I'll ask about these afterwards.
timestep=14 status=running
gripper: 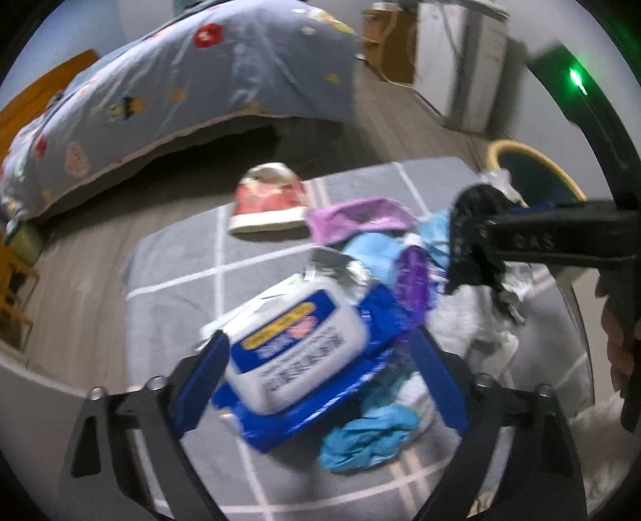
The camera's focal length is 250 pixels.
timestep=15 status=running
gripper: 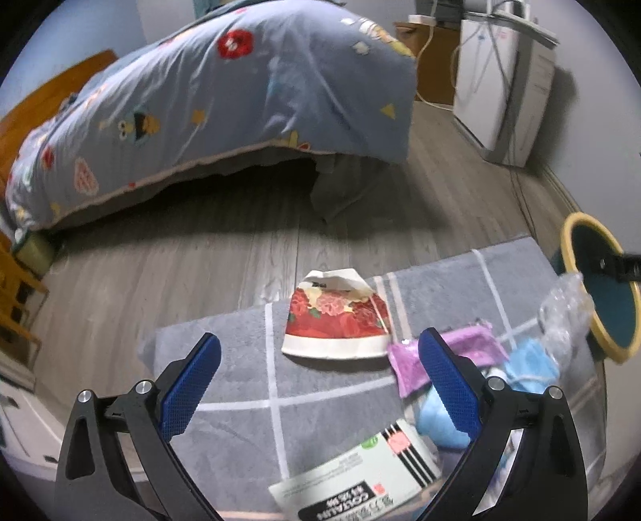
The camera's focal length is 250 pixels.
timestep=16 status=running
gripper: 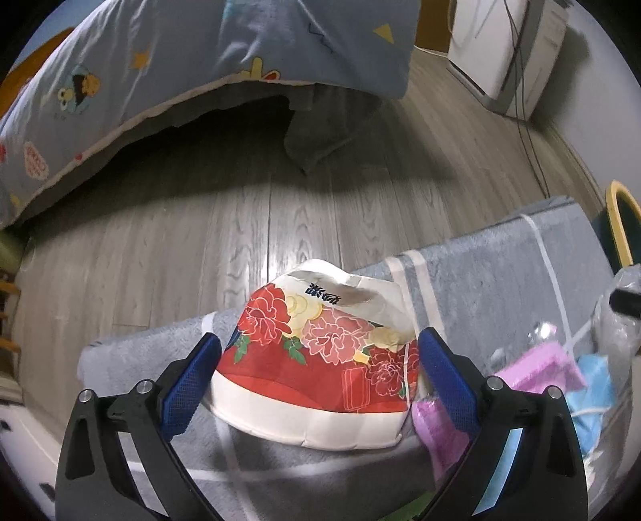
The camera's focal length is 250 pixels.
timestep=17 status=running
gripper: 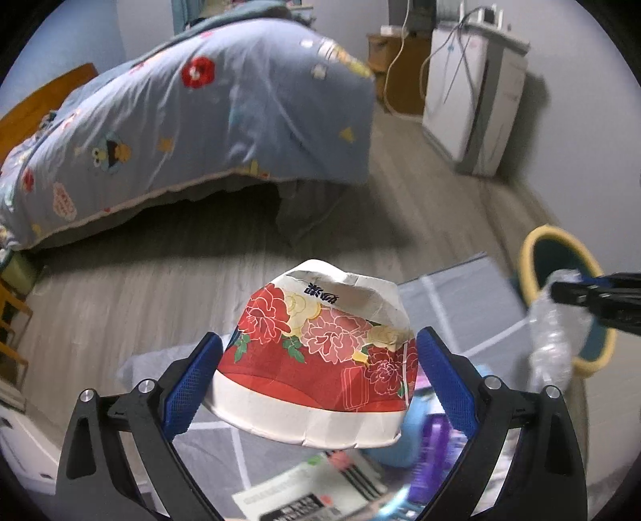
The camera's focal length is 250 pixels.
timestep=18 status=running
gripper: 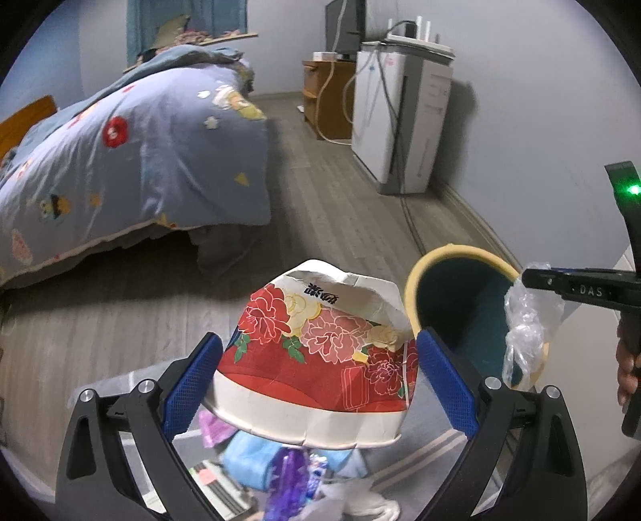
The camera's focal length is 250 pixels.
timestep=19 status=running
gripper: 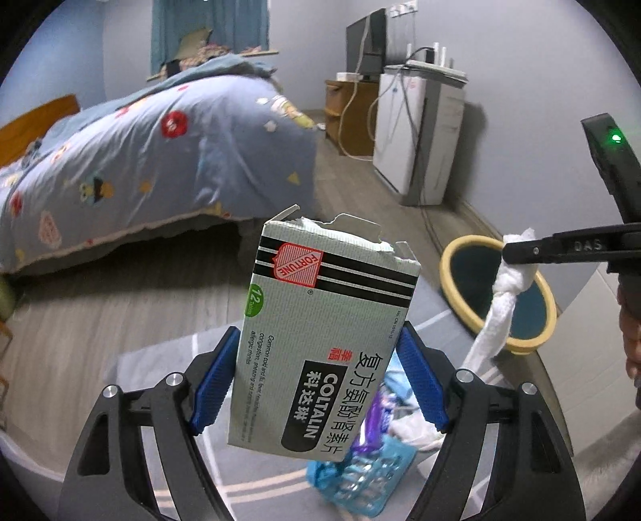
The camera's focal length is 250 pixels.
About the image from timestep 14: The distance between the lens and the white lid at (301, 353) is 0.152m.
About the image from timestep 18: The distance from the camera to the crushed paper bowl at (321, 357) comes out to 0.098m.
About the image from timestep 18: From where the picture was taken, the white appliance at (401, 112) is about 0.698m away.
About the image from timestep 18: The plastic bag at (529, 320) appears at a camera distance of 0.171m.
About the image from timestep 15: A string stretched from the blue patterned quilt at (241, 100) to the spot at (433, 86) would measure 1.219m.
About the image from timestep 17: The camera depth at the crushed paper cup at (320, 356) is 0.099m.
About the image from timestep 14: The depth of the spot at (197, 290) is 0.246m.
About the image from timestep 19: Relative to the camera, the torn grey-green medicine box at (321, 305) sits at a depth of 0.096m.
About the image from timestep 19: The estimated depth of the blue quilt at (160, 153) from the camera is 0.474m.
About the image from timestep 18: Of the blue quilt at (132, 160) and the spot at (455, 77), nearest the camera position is the blue quilt at (132, 160).
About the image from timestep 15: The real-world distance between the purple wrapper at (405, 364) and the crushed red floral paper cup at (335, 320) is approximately 0.072m.
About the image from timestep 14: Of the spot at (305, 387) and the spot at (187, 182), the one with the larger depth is the spot at (187, 182).
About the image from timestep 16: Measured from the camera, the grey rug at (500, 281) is 0.133m away.
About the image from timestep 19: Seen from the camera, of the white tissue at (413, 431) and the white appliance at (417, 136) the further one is the white appliance.
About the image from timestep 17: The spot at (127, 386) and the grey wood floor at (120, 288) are 0.508m apart.
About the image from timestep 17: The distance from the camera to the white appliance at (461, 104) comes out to 0.659m.
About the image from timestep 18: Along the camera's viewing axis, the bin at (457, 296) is 0.430m out.
